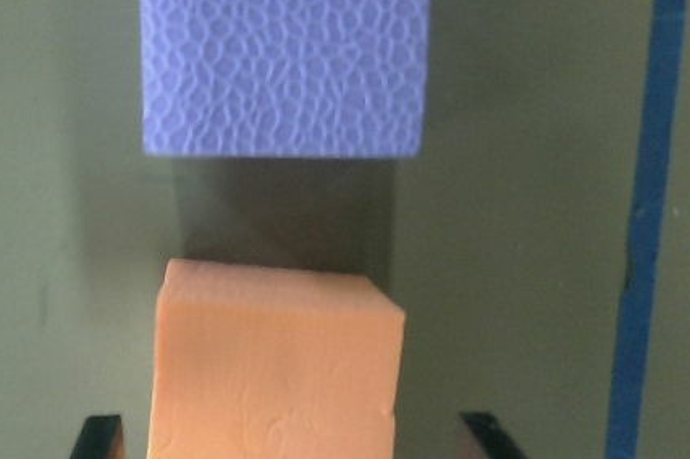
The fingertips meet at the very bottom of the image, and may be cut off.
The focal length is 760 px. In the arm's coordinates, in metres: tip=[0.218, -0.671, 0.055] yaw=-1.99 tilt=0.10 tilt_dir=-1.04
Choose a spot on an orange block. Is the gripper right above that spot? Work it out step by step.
Orange block: at (270, 412)
Going straight down, the gripper lands at: (280, 409)
Offset right in the image ≈ -0.002 m
Offset up in the image ≈ -0.001 m
Image right, in the arm's axes = (cos(yaw), sin(yaw)) = (cos(-1.99), sin(-1.99)) = (-0.407, -0.913)
Image up, in the arm's axes = (-sin(yaw), cos(yaw)) = (0.913, -0.407)
Move = offset right * image right + offset up * image up = -0.002 * (-0.407, -0.913) + (-0.001) * (0.913, -0.407) = (0.000, 0.002) m
New position = tip + move = (0.218, -0.671) + (0.000, 0.002) = (0.218, -0.669) m
Distance to move = sqrt(0.000^2 + 0.002^2) = 0.002 m
Lined up (within 0.02 m)? 0.002 < 0.02, so yes
